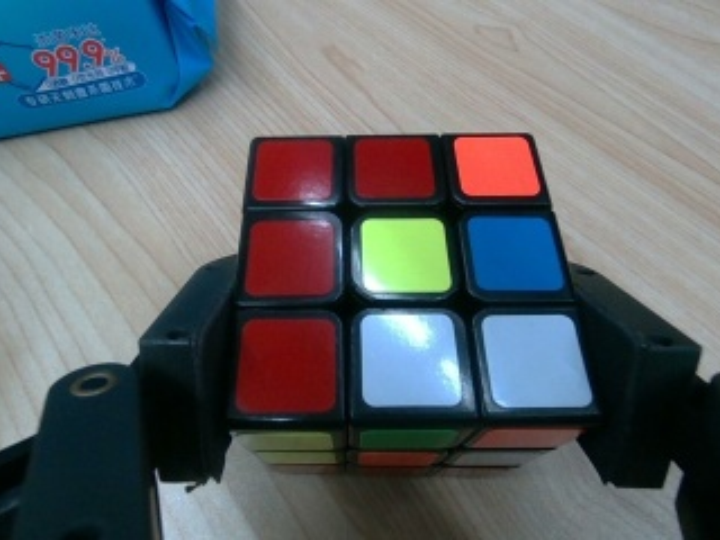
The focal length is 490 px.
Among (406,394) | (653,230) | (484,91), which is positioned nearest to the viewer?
(406,394)

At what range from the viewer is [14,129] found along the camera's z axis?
16.4 cm

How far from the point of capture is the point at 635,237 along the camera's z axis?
15.1cm

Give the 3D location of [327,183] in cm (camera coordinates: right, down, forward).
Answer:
(-0.5, -1.4, 7.9)

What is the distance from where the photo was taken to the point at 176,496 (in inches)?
4.50

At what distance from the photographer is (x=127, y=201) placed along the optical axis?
0.16 metres

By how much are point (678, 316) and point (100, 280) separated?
0.17 meters

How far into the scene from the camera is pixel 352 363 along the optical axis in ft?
0.21

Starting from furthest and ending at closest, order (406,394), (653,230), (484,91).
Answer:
(484,91), (653,230), (406,394)

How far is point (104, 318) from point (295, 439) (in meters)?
0.10

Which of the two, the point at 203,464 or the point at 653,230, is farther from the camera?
the point at 653,230

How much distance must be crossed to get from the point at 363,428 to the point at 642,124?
16.5 centimetres

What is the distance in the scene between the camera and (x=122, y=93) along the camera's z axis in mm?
163

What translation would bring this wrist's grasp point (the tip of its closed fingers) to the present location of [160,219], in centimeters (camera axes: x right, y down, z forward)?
(-6.9, -2.3, 4.1)

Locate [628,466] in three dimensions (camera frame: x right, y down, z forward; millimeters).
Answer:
(37, 27, 68)

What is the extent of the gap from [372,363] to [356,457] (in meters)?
0.03

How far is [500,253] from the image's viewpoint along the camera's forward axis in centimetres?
7.3

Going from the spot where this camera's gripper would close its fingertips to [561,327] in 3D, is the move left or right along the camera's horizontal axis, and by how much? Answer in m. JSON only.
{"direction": "right", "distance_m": 0.023}

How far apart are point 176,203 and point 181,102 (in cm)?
4.7

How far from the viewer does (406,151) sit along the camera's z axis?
8.2 centimetres

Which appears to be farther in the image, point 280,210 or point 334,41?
point 334,41

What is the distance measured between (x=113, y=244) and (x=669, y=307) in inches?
6.48

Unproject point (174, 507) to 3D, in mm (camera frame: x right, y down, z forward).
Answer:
(-44, 56, 113)

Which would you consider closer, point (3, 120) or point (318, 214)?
point (318, 214)

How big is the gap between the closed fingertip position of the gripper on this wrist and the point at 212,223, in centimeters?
6.9

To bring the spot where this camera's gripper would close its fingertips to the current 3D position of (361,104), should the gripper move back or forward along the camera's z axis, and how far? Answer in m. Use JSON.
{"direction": "forward", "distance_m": 0.066}

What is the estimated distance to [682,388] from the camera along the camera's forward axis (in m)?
0.06
